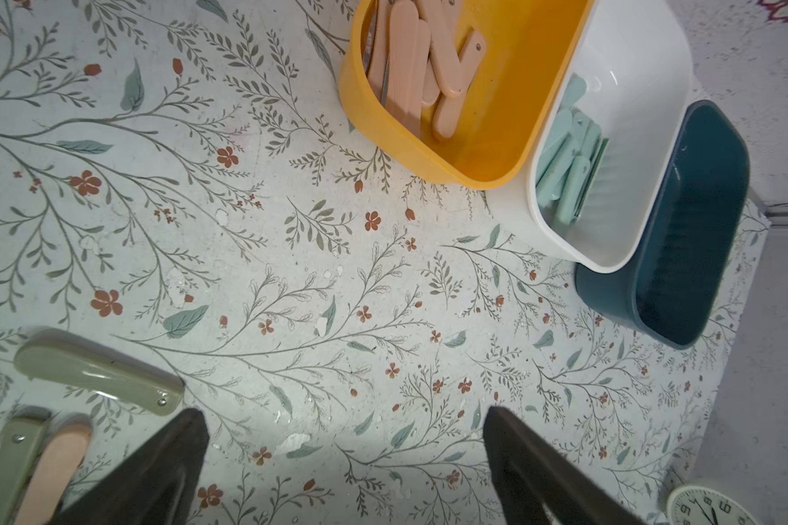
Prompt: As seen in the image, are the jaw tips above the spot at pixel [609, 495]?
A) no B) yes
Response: B) yes

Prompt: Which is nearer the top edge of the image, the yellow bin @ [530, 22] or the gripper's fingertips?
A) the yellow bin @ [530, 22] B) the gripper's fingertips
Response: A) the yellow bin @ [530, 22]

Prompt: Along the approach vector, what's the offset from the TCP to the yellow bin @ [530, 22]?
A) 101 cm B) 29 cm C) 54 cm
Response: B) 29 cm

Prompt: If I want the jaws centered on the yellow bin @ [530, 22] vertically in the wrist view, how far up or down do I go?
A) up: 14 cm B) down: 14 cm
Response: A) up: 14 cm

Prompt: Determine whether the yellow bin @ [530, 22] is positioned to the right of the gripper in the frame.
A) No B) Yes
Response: B) Yes

